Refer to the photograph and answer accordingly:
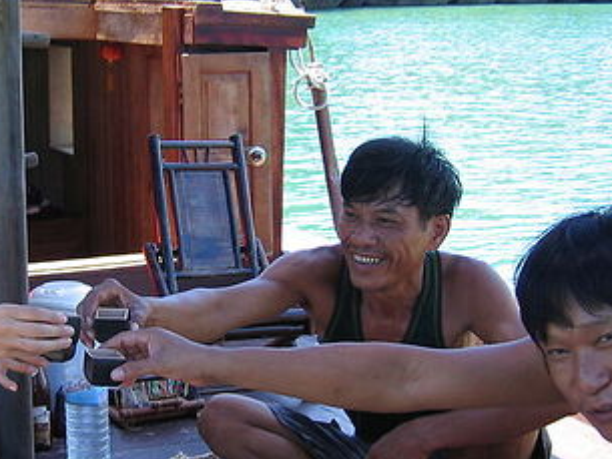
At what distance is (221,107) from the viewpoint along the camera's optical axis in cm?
718

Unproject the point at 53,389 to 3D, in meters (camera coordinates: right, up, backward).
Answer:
(-1.03, -0.65, -4.78)

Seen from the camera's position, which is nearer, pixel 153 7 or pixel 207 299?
pixel 207 299

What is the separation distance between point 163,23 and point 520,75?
120 feet

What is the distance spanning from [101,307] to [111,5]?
4878 millimetres

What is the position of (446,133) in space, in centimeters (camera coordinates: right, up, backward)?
(349, 241, -3042)

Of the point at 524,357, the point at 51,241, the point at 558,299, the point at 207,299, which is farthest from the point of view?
the point at 51,241

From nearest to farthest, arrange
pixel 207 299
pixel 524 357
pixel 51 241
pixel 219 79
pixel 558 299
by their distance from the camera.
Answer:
1. pixel 558 299
2. pixel 524 357
3. pixel 207 299
4. pixel 219 79
5. pixel 51 241

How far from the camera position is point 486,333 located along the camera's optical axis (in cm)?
364

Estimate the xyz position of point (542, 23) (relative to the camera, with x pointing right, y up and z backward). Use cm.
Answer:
(1173, 1031, -6109)

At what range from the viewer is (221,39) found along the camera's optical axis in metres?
7.05

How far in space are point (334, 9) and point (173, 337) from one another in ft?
211

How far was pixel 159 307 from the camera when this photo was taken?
361cm

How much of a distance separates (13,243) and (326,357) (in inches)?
52.7

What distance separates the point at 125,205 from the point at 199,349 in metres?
5.22

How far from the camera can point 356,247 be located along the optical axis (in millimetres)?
3517

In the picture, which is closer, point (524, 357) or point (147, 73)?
point (524, 357)

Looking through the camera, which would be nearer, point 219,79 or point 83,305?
point 83,305

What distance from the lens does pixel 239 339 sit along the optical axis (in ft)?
17.8

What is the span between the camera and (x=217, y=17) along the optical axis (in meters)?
7.02

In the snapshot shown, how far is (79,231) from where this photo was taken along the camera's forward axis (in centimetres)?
865

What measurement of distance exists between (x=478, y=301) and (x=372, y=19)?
2347 inches

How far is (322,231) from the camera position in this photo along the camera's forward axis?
18.8 meters
